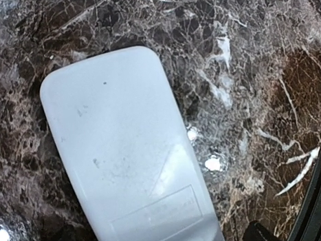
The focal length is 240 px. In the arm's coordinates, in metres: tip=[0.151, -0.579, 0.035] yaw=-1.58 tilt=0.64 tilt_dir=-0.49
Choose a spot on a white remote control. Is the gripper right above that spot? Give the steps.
White remote control: at (128, 167)
Going straight down, the gripper lands at: (161, 237)
Gap right in the image ≈ -0.014 m
Gap up in the image ≈ 0.032 m
Image right, in the arm's axes = (cos(yaw), sin(yaw)) = (cos(-1.58), sin(-1.58)) = (-0.009, -1.000)
Image up, in the arm's axes = (-sin(yaw), cos(yaw)) = (1.000, -0.009)
Move = gap right × image right + gap up × image up = -0.014 × (-0.009, -1.000) + 0.032 × (1.000, -0.009) = (0.032, 0.014) m
New position = tip + move = (0.151, -0.579) + (0.032, 0.014) = (0.183, -0.565) m
Distance to move = √(0.032² + 0.014²) = 0.035 m
Lined up (within 0.02 m)? 0.035 ≥ 0.02, so no
